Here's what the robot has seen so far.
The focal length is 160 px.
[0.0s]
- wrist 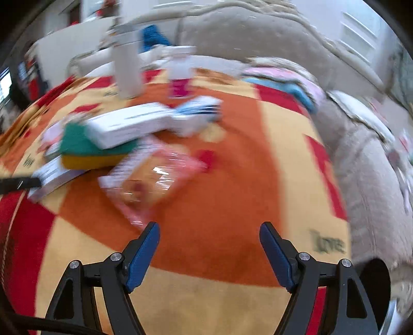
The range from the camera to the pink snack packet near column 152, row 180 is 5 inches.
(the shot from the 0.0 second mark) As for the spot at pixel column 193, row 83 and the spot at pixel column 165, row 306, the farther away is the spot at pixel column 193, row 83.
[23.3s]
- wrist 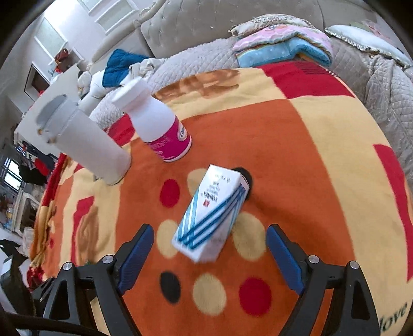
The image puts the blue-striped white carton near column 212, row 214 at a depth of 4 inches.
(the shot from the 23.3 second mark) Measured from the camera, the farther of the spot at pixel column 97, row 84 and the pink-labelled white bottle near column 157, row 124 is the spot at pixel column 97, row 84.
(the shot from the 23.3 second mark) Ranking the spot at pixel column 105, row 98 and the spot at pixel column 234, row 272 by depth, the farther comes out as the spot at pixel column 105, row 98.
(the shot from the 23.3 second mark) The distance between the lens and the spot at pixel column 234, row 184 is 4 inches.
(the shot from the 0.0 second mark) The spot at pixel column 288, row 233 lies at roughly 5 inches from the camera.
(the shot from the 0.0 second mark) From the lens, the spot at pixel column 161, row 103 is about 10 inches away.
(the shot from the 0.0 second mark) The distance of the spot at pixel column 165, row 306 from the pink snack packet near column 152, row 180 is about 4 inches.
